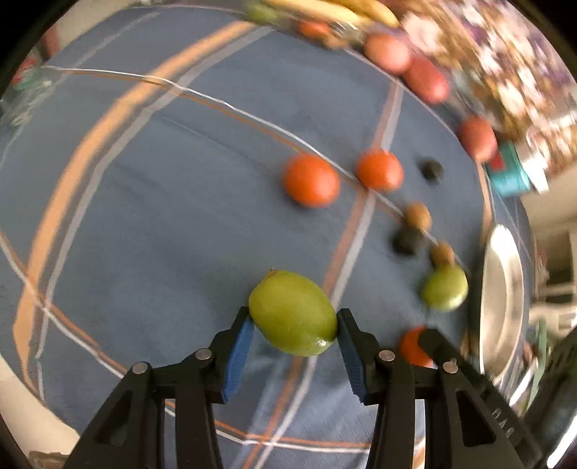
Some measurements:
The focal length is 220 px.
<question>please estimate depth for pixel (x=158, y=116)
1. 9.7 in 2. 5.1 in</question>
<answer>2</answer>
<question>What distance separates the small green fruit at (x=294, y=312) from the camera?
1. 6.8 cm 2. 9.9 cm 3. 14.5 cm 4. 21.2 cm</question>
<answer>2</answer>
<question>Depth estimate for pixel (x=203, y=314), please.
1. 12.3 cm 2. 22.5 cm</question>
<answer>1</answer>
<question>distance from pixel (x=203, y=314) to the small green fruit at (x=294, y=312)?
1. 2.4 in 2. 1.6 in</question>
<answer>1</answer>
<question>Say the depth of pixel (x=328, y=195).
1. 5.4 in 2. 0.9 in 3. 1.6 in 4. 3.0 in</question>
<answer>1</answer>
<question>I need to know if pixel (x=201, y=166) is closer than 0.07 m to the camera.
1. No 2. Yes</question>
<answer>1</answer>
